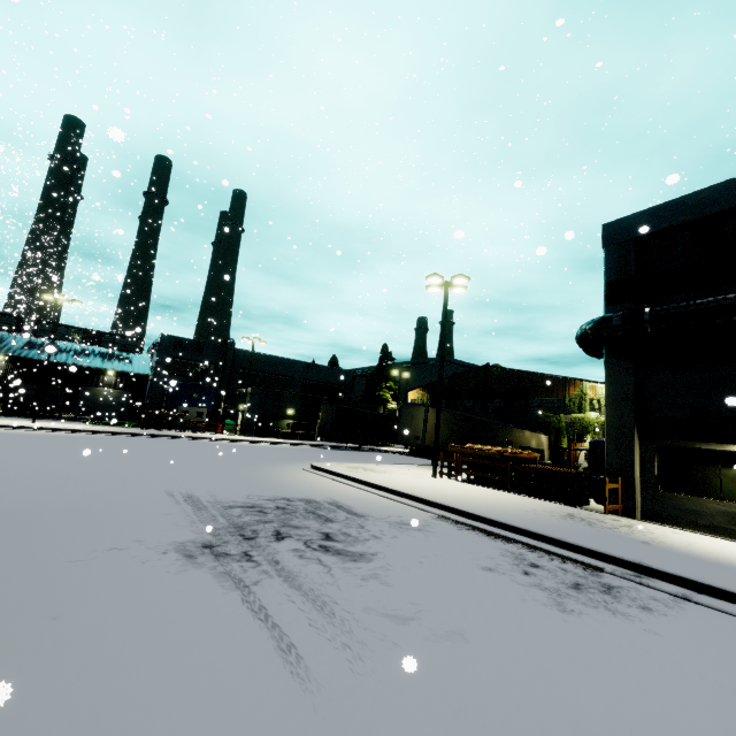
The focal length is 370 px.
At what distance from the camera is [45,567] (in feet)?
16.4

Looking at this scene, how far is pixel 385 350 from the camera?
51719 millimetres

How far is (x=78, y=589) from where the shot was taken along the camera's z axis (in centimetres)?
449

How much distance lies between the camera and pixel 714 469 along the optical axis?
1112 cm

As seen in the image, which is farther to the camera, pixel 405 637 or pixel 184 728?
pixel 405 637

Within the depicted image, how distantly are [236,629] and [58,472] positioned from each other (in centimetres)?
1126

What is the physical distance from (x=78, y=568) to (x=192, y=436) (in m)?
26.8

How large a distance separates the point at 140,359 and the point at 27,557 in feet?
147

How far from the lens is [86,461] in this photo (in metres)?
14.0

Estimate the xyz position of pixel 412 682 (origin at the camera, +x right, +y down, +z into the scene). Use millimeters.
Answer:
(410, 2910, 3404)

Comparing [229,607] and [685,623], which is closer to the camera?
[229,607]

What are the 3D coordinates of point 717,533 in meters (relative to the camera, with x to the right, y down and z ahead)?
(10.20, 4.82, 10.75)

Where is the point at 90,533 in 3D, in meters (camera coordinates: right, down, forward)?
(-4.88, 2.90, 6.46)

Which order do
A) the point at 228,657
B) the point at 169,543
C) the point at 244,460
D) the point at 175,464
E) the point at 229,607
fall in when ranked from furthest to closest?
the point at 244,460
the point at 175,464
the point at 169,543
the point at 229,607
the point at 228,657

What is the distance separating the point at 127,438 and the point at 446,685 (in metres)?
27.7

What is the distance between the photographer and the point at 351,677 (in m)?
3.39

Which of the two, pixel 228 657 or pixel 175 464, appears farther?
pixel 175 464

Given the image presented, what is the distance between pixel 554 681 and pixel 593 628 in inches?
63.8

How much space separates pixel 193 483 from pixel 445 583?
29.9 feet

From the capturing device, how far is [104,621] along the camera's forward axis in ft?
12.7

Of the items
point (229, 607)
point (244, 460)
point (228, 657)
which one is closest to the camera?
point (228, 657)

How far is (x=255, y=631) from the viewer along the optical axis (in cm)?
396

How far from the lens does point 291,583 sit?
524 centimetres
